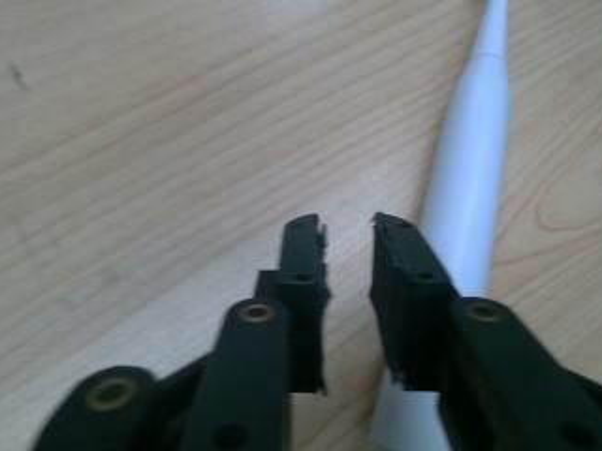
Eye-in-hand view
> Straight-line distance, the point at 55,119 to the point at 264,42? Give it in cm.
Estimated: 9.3cm.
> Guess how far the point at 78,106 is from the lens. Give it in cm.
Maybe 16.6cm.
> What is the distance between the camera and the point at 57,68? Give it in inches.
Its depth is about 6.8in.
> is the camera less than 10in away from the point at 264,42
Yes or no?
yes
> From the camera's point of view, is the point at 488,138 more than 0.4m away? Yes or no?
no
